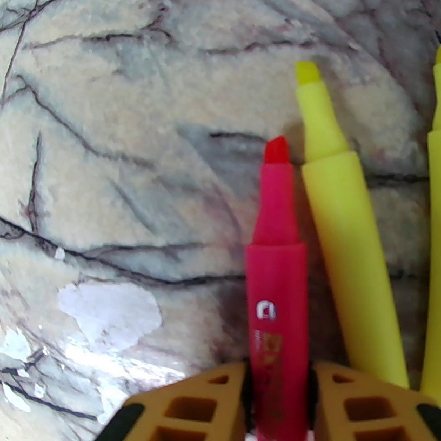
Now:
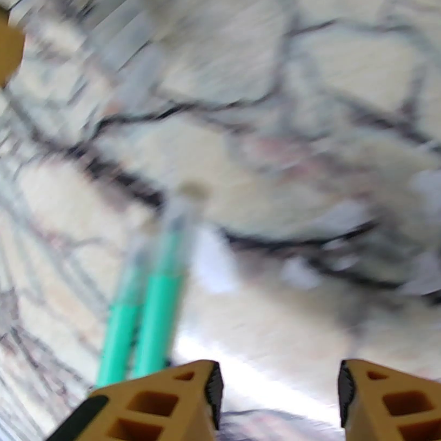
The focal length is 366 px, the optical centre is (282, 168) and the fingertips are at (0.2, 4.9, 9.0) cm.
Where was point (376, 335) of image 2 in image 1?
out of view
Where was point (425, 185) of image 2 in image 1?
[69, 308]
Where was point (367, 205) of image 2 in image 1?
[27, 334]
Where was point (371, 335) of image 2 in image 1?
out of view
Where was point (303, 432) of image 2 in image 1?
out of view
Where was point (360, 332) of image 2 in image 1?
out of view
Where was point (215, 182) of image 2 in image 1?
out of view
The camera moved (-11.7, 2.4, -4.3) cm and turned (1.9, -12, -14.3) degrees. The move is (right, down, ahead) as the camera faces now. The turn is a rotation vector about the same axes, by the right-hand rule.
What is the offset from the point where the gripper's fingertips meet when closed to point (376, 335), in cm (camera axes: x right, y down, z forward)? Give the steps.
Same point in image 1: out of view, so can't triangulate
Depth by eye ≈ 14.2 cm
Right of the camera ≈ 4.1 cm
Down from the camera ≈ 7.3 cm
From the fingertips = (right, down, depth) - fingertips = (4.1, 7.3, 14.2) - (0.2, 4.9, 9.0) = (3.9, 2.4, 5.2) cm
If I closed now, would that point be between the fingertips? no
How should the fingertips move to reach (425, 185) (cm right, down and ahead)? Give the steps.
Same point in image 1: (69, 308)
Lens distortion: too large to triangulate
Depth by eye ≈ 14.7 cm
Right of the camera ≈ 6.1 cm
Down from the camera ≈ 0.7 cm
From the fingertips = (right, down, depth) - fingertips = (6.1, 0.7, 14.7) - (0.2, 4.9, 9.0) = (5.9, -4.2, 5.7) cm
If I closed now, would that point be between the fingertips? no
